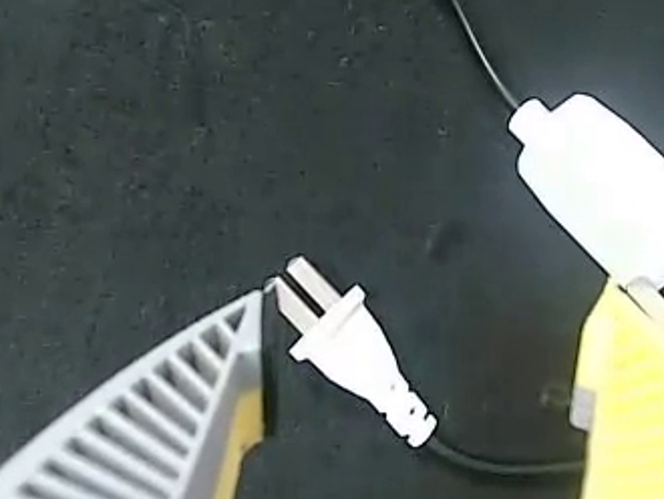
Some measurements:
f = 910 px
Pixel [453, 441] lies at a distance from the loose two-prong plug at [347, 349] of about 3.5 cm.
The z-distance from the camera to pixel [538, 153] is 23.7 cm.
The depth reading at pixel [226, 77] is 25.6 cm.
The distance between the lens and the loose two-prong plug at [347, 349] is 22.5 cm.
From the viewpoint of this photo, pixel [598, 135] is 22.8 cm away.
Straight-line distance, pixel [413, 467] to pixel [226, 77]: 11.6 cm.
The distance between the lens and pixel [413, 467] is 22.8 cm.
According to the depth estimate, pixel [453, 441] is 23.0 cm from the camera.
